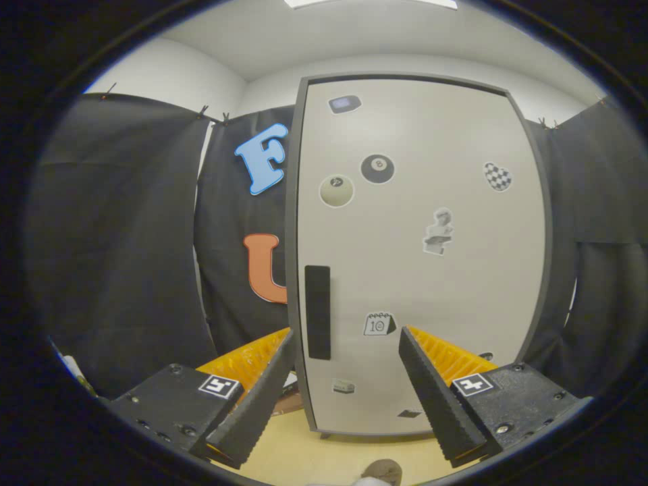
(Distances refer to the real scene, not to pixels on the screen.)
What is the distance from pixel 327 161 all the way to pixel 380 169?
0.071 metres

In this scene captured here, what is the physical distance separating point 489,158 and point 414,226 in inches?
6.53

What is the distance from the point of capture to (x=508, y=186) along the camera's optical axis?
216 mm

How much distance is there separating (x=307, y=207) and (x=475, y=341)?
12.77 inches

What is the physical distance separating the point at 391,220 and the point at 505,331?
0.853 feet

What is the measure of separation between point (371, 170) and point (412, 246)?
0.122 meters

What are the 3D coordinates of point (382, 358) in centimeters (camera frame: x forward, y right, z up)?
(26.7, 8.0, -18.8)

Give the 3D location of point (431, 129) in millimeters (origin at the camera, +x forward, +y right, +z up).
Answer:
(242, 144, 182)

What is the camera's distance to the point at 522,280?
213 mm

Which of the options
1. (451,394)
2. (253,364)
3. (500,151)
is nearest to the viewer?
(451,394)

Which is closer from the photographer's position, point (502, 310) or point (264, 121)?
point (502, 310)

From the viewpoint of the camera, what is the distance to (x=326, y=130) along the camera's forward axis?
11.06 inches

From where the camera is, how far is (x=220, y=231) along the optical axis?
2.914 ft

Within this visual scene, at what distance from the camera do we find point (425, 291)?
250mm

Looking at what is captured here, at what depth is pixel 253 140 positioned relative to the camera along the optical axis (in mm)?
923

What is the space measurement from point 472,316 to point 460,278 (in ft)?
0.223

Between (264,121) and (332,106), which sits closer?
(332,106)

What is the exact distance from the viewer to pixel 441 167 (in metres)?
0.241

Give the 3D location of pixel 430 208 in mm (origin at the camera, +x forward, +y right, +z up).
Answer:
(247, 129, 49)

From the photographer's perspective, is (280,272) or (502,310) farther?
(280,272)

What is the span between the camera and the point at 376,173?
0.263 metres

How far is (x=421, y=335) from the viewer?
121mm

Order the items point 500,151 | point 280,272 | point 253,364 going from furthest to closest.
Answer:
point 280,272, point 500,151, point 253,364
